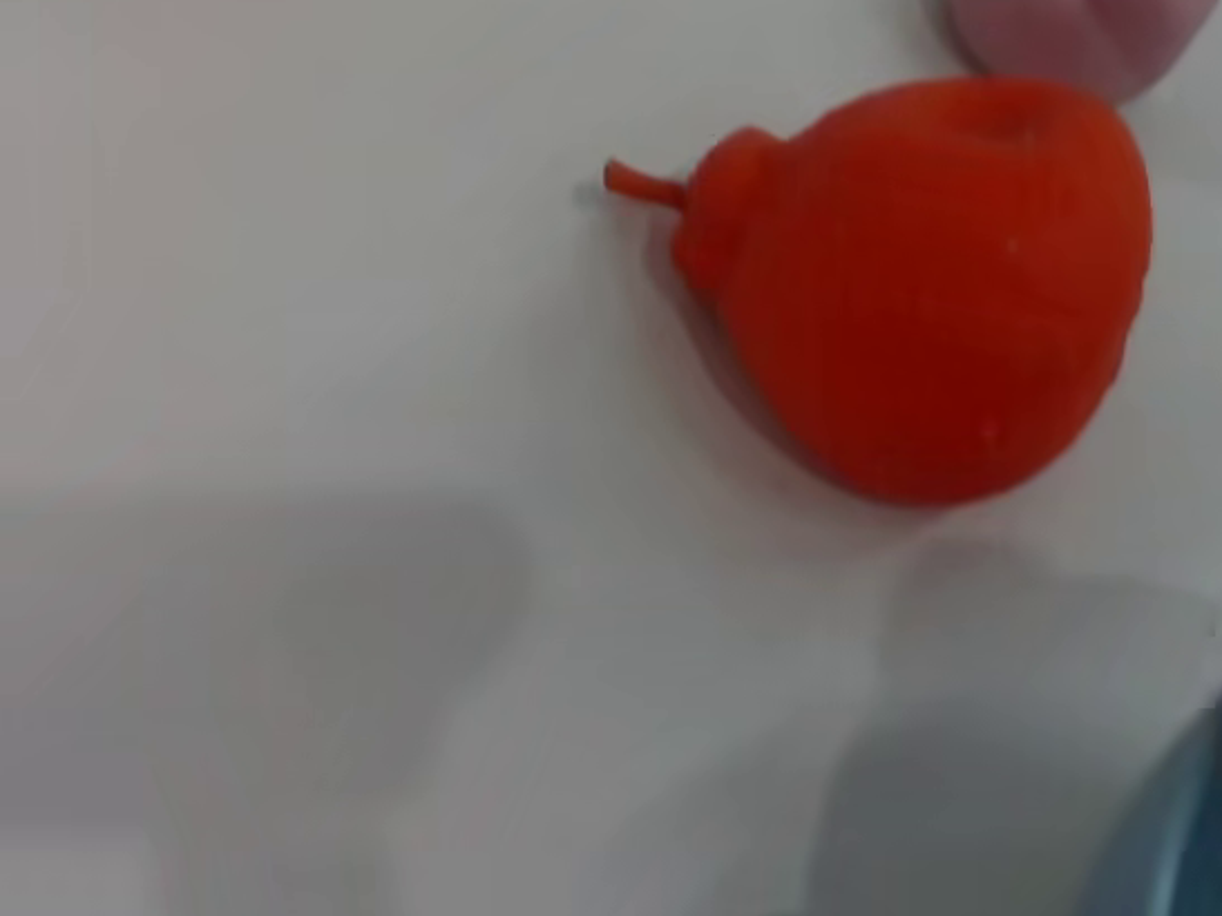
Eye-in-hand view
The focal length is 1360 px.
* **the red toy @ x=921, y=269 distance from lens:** 0.23 metres
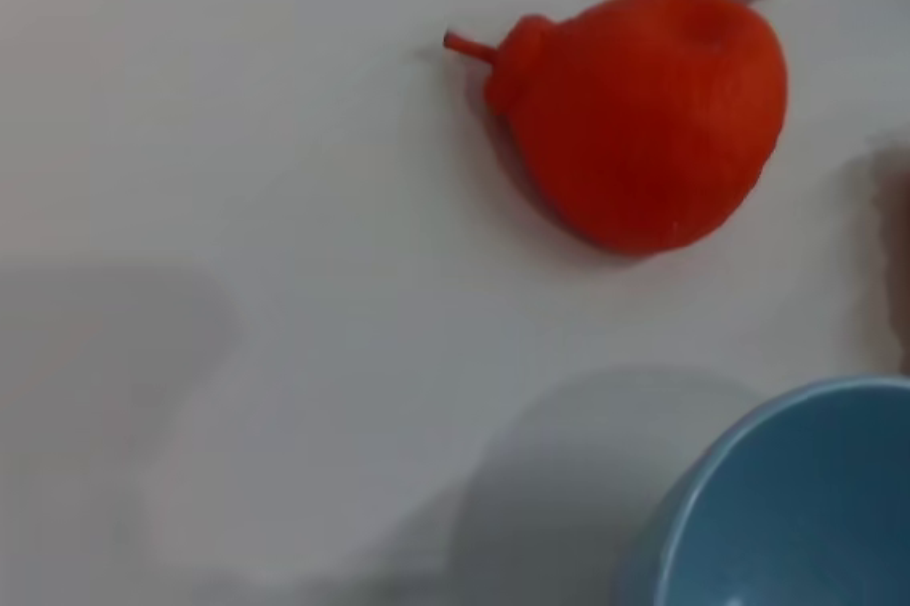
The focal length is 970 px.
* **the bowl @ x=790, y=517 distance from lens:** 0.24 metres
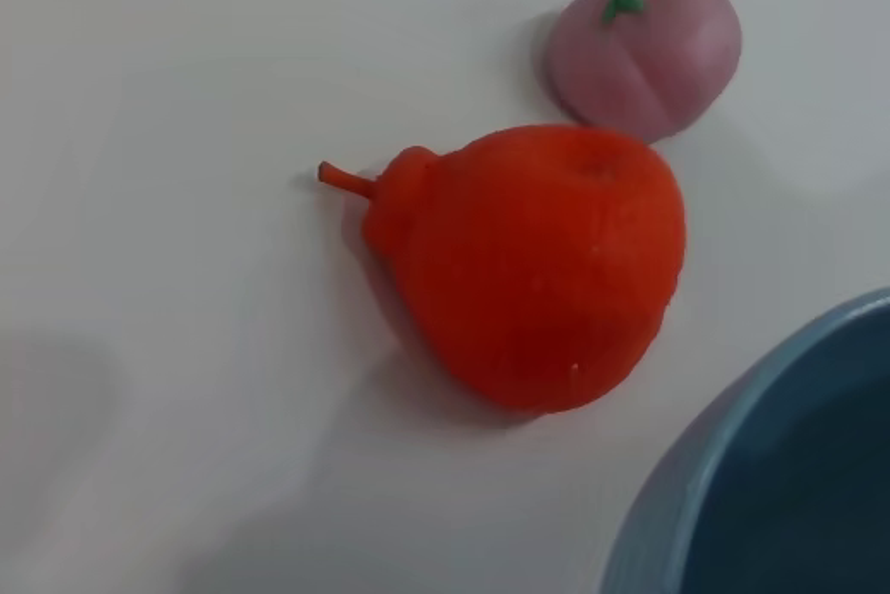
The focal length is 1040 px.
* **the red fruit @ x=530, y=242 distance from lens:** 0.27 metres
